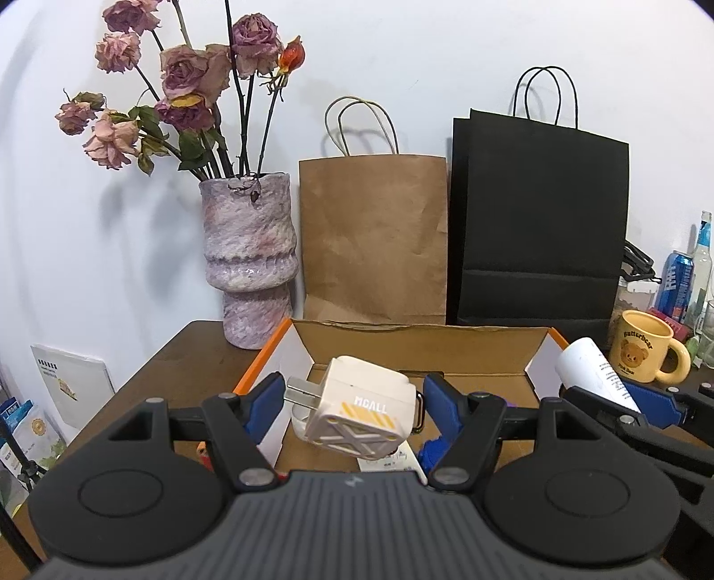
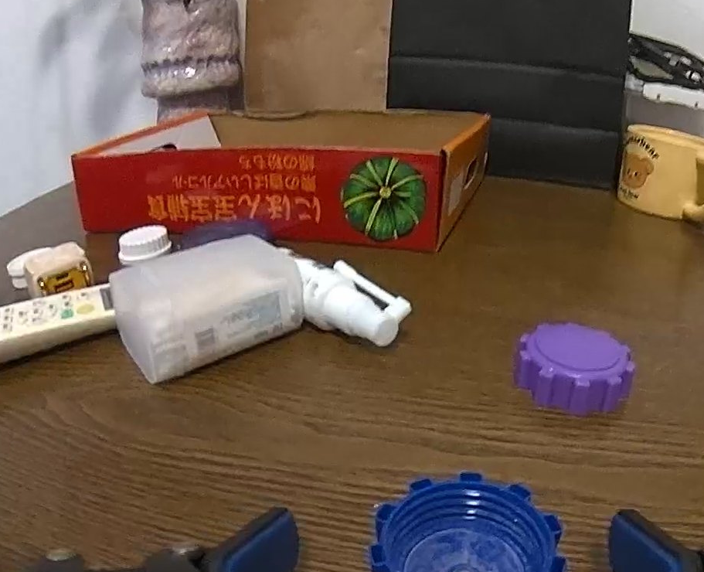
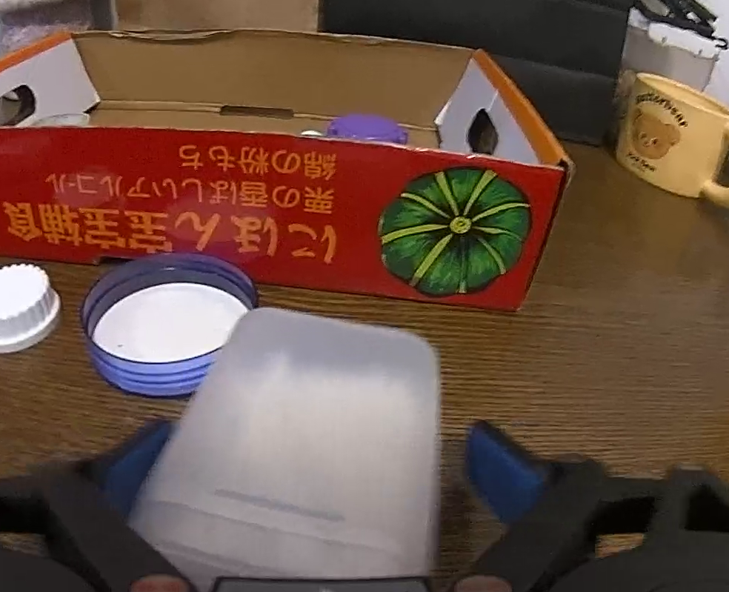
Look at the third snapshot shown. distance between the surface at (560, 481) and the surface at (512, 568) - 3 cm.
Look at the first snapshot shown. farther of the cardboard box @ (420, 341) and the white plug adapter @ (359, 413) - The cardboard box.
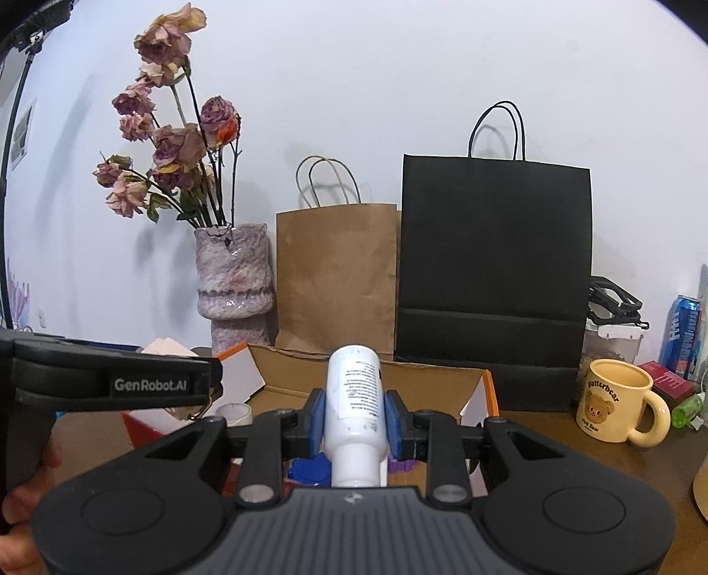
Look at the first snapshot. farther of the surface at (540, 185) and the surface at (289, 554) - The surface at (540, 185).
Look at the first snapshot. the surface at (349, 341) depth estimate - 40 cm.
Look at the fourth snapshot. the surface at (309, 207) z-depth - 54 cm.
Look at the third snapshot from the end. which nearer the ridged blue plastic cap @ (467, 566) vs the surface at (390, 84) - The ridged blue plastic cap @ (467, 566).
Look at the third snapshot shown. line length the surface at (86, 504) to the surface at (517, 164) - 17 cm.
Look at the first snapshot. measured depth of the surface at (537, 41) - 35 cm.
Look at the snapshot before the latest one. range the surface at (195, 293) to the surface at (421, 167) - 10 cm.
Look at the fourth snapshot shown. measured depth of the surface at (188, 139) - 35 cm.
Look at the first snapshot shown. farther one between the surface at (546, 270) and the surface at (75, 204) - The surface at (75, 204).
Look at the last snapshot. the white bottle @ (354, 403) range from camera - 12 cm.
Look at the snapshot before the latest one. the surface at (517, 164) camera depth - 19 cm.
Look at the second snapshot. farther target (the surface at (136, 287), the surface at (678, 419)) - The surface at (136, 287).
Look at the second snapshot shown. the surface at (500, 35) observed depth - 56 cm.
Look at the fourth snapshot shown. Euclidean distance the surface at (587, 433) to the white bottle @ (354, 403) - 36 cm.
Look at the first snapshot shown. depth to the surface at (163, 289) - 57 cm.
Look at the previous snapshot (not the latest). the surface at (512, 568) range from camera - 6 cm.
